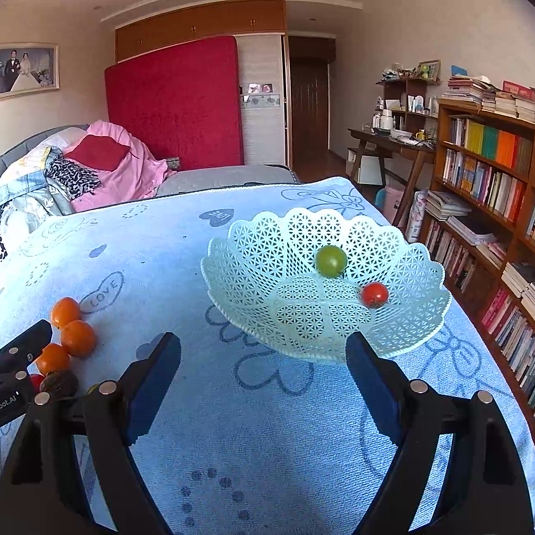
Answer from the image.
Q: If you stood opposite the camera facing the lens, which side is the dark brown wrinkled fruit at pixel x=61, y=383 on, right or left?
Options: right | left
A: right
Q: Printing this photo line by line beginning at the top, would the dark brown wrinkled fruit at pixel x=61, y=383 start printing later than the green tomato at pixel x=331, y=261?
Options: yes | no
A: yes
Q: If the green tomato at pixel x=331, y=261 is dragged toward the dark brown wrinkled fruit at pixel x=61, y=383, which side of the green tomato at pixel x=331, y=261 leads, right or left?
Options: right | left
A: left
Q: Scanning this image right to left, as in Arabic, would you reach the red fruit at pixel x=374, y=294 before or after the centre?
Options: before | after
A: before
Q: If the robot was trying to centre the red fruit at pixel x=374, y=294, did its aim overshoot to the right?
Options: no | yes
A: no
